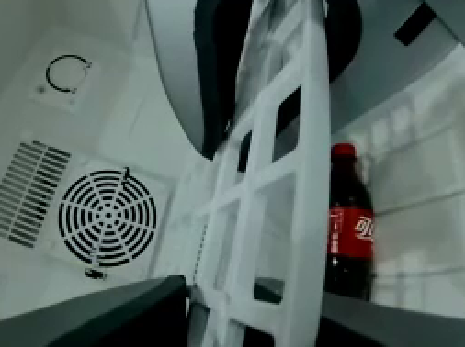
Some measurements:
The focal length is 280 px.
the round fan vent at x=109, y=210 width (real) (meters): 0.079
depth reading for the dark bottle at x=350, y=217 (meters): 0.238
Distance (the dark bottle at x=350, y=217, the round fan vent at x=109, y=210) (meters): 0.213
